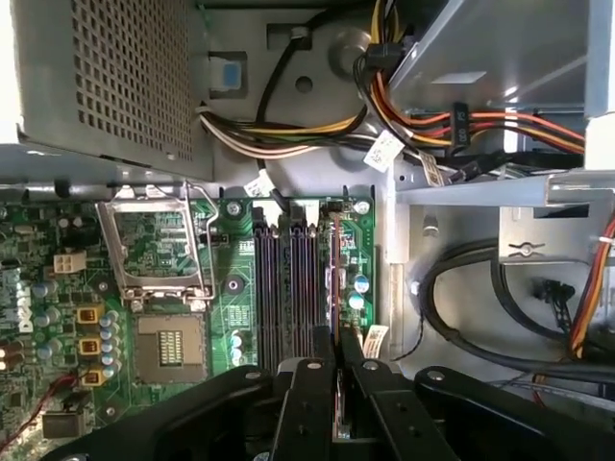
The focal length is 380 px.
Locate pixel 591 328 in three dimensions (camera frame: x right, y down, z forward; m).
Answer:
(0.181, 0.060, 0.241)

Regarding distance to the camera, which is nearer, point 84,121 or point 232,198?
point 84,121

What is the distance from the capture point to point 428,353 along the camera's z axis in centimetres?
23.7

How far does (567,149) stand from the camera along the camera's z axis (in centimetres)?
19.4

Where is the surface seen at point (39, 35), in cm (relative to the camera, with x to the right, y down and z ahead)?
(-5.3, -4.0, 7.5)

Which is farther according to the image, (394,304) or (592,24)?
(394,304)

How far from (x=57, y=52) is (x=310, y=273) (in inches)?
6.04

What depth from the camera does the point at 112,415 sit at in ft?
0.73

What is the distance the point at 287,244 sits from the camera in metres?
0.21

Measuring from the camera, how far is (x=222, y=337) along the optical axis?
0.719 ft

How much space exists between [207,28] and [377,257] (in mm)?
164

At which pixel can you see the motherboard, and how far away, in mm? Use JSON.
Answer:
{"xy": [235, 317], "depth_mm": 218}

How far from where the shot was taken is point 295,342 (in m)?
0.21

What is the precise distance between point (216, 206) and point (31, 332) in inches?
5.38

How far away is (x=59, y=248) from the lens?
21.3 centimetres

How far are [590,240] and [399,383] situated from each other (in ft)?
0.43

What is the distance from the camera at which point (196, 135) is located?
0.621 ft

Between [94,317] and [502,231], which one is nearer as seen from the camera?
[502,231]
